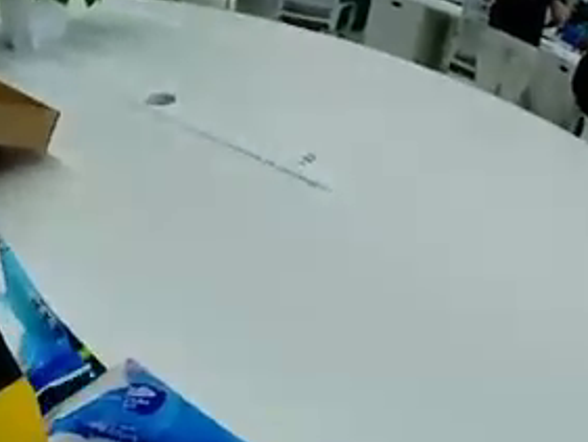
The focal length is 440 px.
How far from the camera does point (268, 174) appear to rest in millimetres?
404

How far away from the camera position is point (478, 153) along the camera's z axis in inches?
21.36

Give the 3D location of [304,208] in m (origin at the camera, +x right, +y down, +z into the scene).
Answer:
(0.009, -0.010, 0.368)

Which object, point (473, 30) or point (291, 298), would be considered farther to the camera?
point (473, 30)

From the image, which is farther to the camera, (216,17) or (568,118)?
(568,118)

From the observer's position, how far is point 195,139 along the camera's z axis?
1.445 ft

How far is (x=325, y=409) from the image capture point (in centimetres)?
21.7

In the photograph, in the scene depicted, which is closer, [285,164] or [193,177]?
[193,177]

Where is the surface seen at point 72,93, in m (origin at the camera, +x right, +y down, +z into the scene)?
(-0.288, -0.173, 0.514)

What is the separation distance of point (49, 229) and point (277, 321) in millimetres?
184

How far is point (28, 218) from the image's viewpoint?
30.0 centimetres

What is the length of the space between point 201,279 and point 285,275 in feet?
0.185

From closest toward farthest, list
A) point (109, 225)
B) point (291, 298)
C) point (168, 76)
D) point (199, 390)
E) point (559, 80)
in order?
point (199, 390) → point (291, 298) → point (109, 225) → point (168, 76) → point (559, 80)

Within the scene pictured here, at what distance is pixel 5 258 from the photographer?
0.697ft

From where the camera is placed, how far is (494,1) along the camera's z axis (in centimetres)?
218.6

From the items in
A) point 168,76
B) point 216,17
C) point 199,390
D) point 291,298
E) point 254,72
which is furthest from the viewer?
point 216,17

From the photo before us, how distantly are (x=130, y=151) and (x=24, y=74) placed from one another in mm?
348

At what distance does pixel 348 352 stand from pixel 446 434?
7.6 centimetres

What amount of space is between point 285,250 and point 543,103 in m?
2.785

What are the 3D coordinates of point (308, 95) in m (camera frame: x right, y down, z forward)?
(0.022, -0.176, 0.602)

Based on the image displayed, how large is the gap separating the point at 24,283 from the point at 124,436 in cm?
12.8

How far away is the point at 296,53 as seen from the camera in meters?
0.791

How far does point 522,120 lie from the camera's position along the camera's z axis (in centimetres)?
73.9
